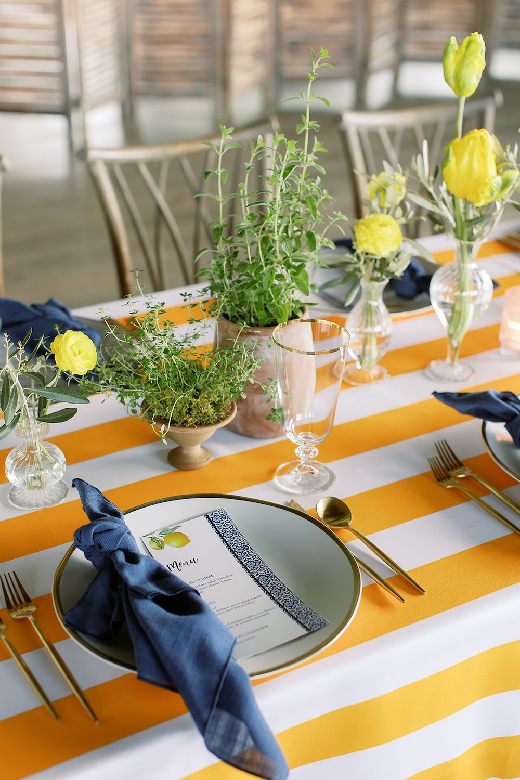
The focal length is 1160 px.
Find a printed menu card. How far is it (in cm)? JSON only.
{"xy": [233, 581], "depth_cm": 100.0}
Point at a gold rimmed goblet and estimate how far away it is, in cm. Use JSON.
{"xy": [307, 395], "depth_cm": 107.5}
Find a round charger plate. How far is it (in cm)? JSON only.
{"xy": [272, 542], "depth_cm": 103.6}
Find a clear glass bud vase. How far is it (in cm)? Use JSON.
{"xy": [458, 307], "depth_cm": 131.7}
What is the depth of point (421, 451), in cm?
118.8
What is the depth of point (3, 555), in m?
1.038
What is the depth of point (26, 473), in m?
1.108
